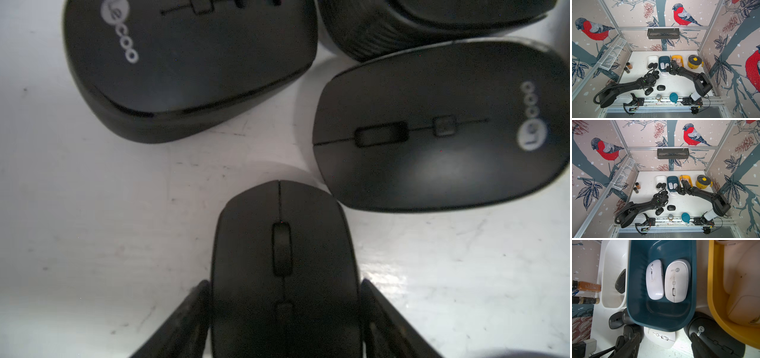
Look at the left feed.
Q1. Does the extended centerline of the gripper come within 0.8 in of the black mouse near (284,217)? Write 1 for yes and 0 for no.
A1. 0

